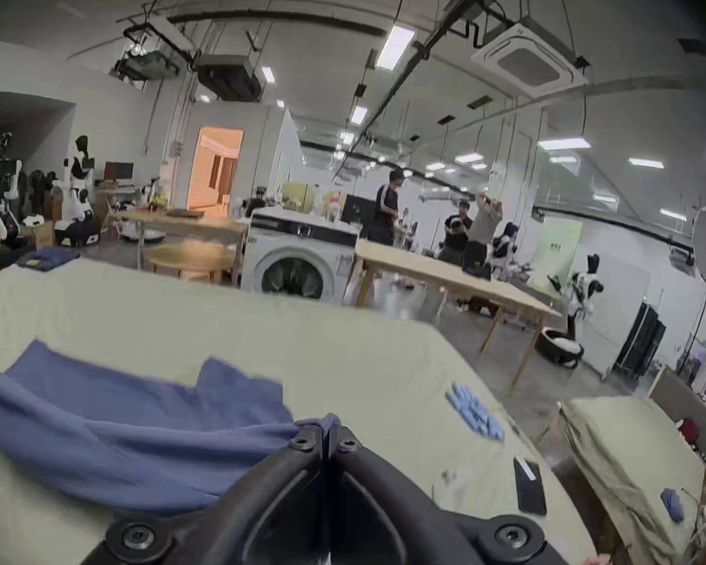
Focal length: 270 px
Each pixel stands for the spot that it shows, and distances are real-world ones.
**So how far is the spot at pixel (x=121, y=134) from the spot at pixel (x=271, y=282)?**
5.56 meters

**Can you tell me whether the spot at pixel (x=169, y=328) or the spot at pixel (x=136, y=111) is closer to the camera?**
the spot at pixel (x=169, y=328)

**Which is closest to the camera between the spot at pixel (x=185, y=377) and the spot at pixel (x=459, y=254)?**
the spot at pixel (x=185, y=377)

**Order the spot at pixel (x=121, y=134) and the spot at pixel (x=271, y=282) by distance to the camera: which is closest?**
the spot at pixel (x=271, y=282)

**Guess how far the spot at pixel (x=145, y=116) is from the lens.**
3.93 meters

